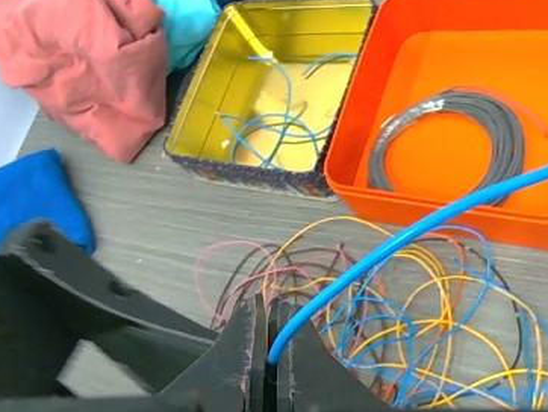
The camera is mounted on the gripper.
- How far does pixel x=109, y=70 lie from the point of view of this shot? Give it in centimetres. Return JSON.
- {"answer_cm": 56.6}
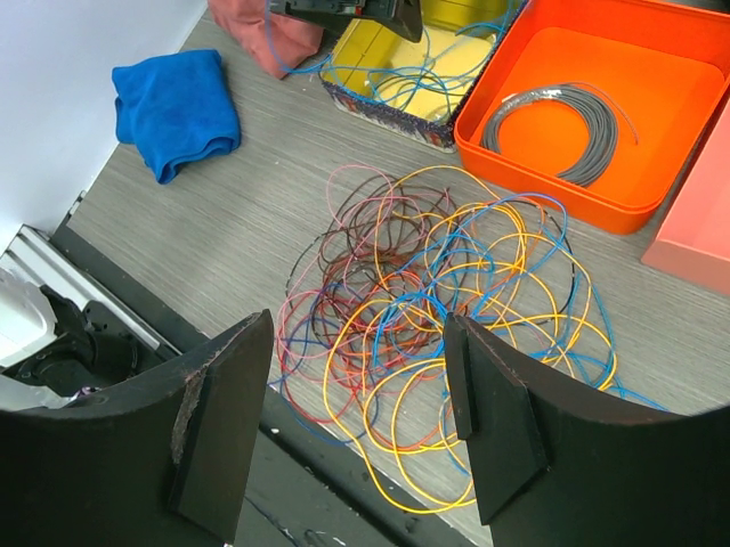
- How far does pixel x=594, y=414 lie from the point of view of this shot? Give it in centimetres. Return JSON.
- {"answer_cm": 6.9}
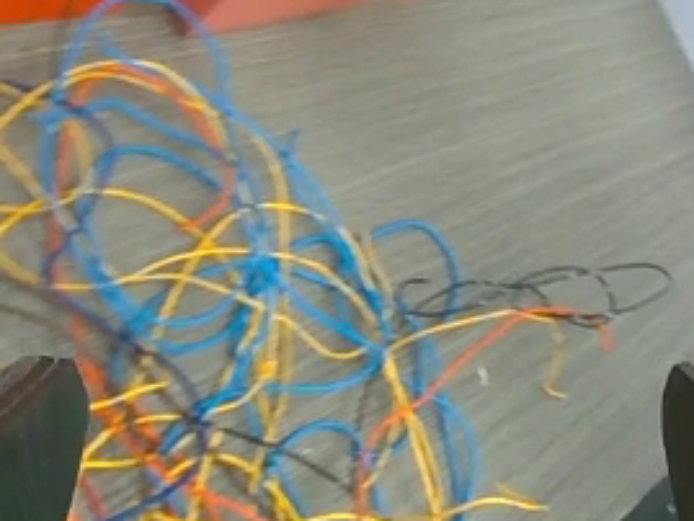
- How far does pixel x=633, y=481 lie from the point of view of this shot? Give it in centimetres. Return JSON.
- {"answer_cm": 50.9}
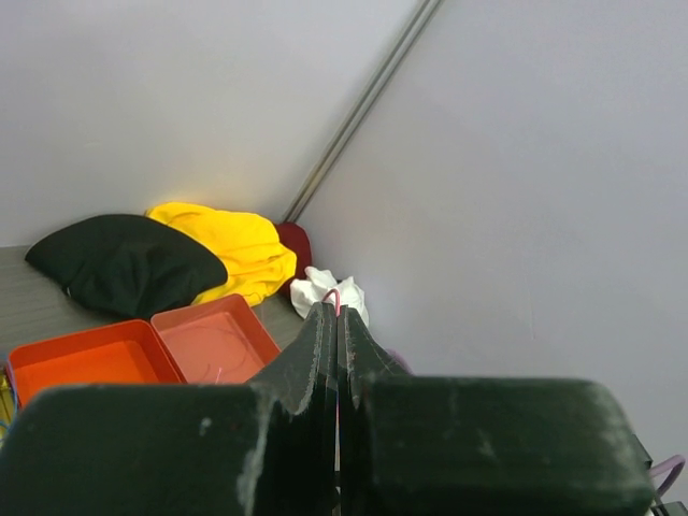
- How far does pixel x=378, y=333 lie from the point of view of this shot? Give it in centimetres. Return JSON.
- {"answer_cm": 99.5}
